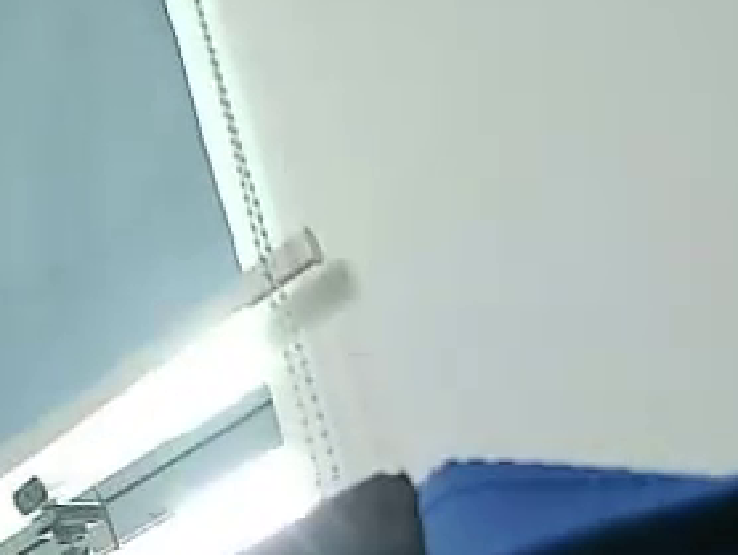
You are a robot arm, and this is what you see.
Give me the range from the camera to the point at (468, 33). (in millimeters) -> 882 millimetres
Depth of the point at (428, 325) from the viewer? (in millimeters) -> 845 millimetres
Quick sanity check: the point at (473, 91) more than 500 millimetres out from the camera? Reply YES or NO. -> YES
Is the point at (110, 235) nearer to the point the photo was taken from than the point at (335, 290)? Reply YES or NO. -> NO
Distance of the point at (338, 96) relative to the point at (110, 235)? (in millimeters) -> 341 millimetres
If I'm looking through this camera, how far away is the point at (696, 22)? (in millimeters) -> 768 millimetres
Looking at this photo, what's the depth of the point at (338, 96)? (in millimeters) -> 947 millimetres
